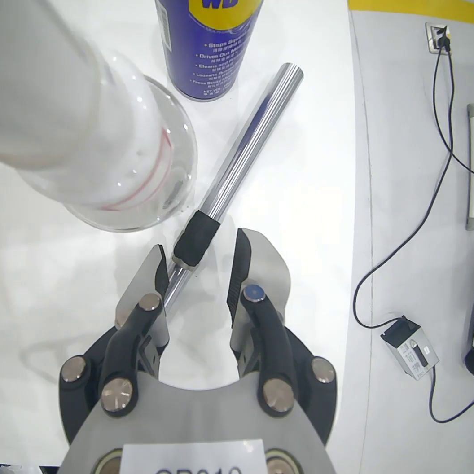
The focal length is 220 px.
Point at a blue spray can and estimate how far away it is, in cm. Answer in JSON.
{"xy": [208, 45], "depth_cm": 8.5}
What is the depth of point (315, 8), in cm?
13.3
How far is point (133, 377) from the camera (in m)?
0.059
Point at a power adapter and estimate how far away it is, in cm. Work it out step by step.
Location: (410, 352)
Endpoints: (395, 358), (426, 335)
Size in pixels = sqrt((426 - 395)^2 + (358 - 335)^2) = 39 px
True size ≈ 14.2 cm
Depth = focal length * true size / size in pixels = 220 * 14.2 / 39 = 80.1 cm
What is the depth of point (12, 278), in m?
0.153
